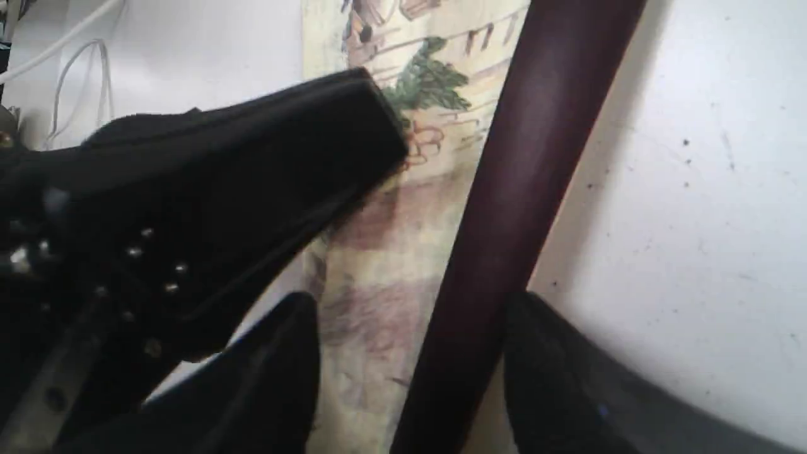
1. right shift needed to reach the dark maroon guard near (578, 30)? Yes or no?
yes
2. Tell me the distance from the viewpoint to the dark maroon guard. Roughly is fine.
5 inches
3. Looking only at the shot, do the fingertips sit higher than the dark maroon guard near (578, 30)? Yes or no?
no
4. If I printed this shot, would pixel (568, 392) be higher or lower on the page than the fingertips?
lower
